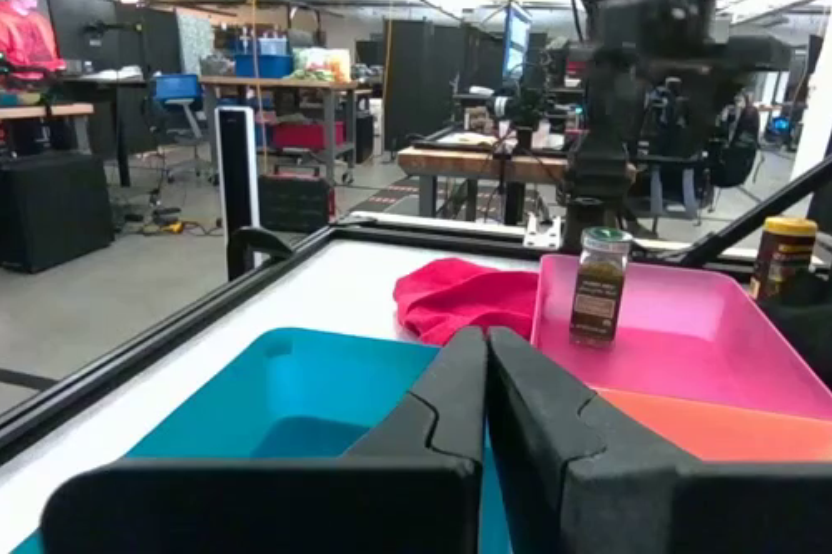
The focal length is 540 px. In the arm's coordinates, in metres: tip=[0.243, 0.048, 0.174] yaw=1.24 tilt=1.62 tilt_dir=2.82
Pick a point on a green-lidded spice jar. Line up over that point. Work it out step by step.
Green-lidded spice jar: at (599, 285)
Going straight down, the gripper lands: below the image
Error right in the image ≈ 0.136 m
Error up in the image ≈ 0.366 m
Image right, in the arm's axes = (cos(yaw), sin(yaw)) = (cos(1.24), sin(1.24)) = (0.325, 0.946)
Image up, in the arm's axes = (-sin(yaw), cos(yaw)) = (-0.946, 0.325)
Move = error right × image right + error up × image up = 0.136 × (0.325, 0.946) + 0.366 × (-0.946, 0.325) = (-0.302, 0.248) m
New position = tip + move = (0.243, 0.048) + (-0.302, 0.248) = (-0.059, 0.296) m
Length of the move = √((-0.302)² + 0.248²) = 0.391 m
Already lined up (within 0.02 m)? 0.391 ≥ 0.02, so no
